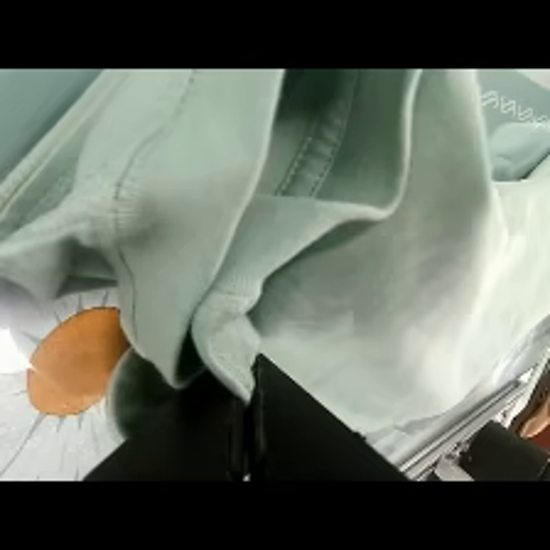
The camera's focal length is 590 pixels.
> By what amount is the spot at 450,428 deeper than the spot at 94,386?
41.4 centimetres
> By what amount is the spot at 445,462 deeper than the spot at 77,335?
46.3 centimetres
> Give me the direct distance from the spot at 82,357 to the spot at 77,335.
0.9 centimetres
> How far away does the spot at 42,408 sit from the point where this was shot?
17.7 centimetres
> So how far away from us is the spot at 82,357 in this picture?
18.0 centimetres
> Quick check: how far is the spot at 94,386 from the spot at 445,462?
54.1 centimetres
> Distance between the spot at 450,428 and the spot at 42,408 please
51.3 centimetres
